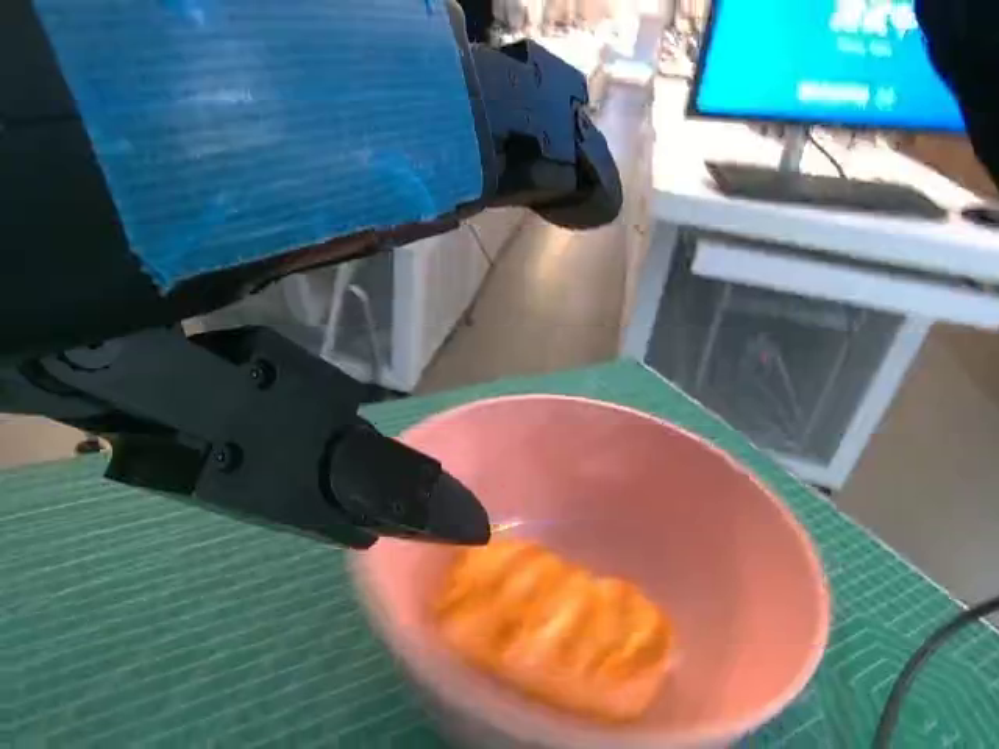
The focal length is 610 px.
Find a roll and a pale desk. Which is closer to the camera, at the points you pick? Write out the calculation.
Roll: at (556, 623), depth ≈ 23.8 cm
Pale desk: at (843, 236), depth ≈ 91.3 cm
Comparison: 23.8 < 91.3
Answer: roll
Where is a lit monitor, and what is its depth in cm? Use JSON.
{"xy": [820, 61], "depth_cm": 88.9}
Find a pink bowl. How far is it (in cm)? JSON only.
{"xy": [750, 546], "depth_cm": 29.2}
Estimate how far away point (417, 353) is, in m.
1.574
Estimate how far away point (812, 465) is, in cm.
130.0
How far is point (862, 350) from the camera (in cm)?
114.4
